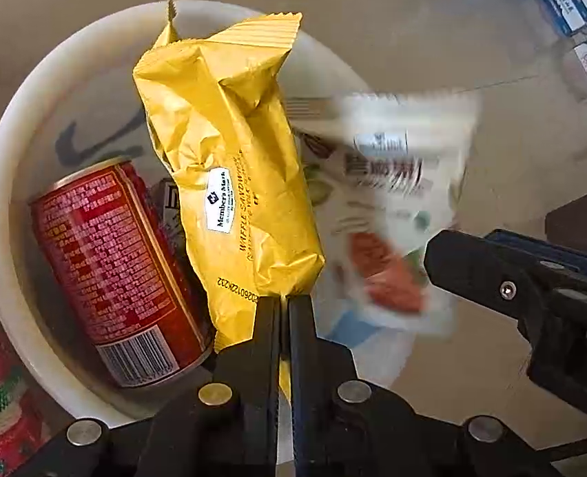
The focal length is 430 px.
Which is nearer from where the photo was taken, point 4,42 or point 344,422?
point 344,422

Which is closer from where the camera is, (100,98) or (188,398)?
(188,398)

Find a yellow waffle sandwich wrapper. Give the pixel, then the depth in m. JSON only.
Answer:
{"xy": [228, 170], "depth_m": 0.120}

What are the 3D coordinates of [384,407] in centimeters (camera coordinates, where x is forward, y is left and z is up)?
(7.5, -1.7, -3.2)

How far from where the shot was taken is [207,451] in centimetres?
6.9

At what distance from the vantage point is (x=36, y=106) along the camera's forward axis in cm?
12.3

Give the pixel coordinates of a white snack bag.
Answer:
(394, 206)

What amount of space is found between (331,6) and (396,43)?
0.182 m

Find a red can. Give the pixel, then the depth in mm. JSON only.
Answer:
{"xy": [118, 267], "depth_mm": 134}

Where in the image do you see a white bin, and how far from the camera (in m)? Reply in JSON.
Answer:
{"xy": [8, 178], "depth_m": 0.114}

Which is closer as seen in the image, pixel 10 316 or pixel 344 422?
pixel 344 422

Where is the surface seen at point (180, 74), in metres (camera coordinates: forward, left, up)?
(0.111, 0.032, 0.046)

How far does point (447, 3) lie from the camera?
1097 mm

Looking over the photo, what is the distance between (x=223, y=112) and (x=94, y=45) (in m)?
0.075

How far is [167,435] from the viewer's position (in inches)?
2.62

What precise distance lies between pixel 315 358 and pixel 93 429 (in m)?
0.051

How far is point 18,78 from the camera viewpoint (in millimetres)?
401

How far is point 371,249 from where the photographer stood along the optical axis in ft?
0.533

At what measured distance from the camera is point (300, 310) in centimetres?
11.4

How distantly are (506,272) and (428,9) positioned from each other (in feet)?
3.733

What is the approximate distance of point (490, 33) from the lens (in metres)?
1.243
